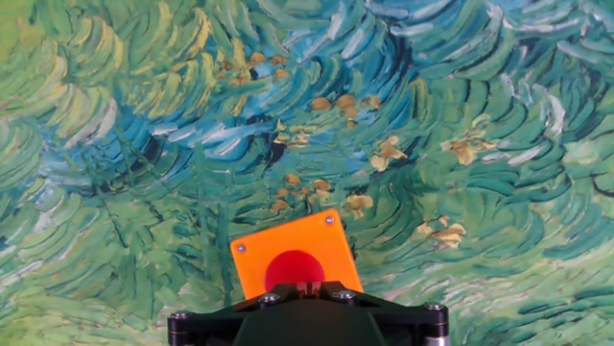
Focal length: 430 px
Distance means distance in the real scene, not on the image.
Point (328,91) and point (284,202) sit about 9.9 centimetres from each other.
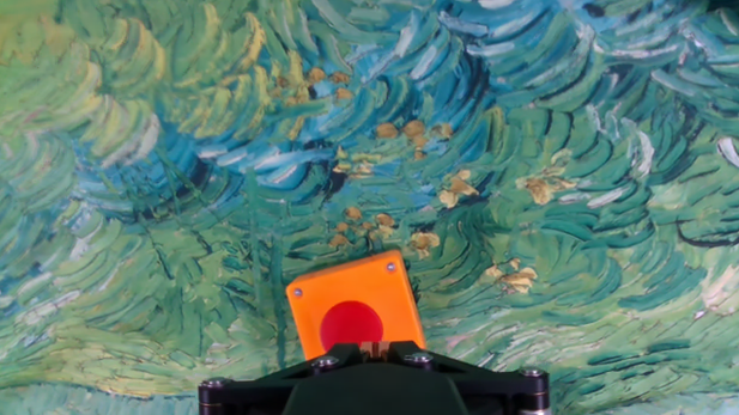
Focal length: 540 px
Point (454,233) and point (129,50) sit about 28.2 centimetres from each other.
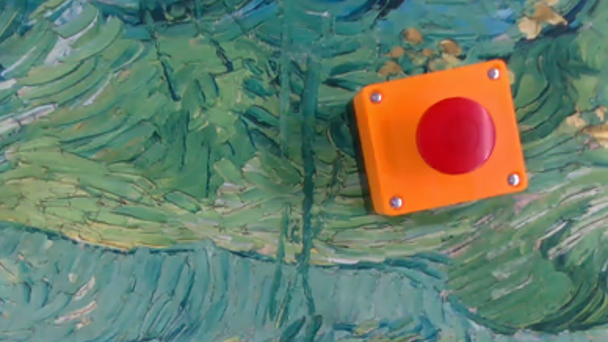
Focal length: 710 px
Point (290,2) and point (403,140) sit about 12.4 centimetres from each other.
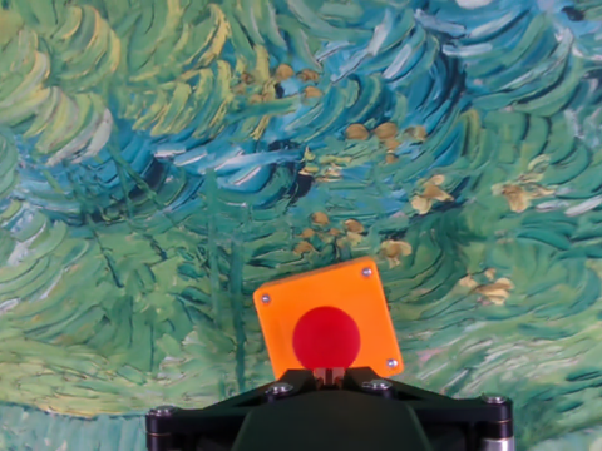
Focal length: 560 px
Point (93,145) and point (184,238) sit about 9.2 centimetres from each other.
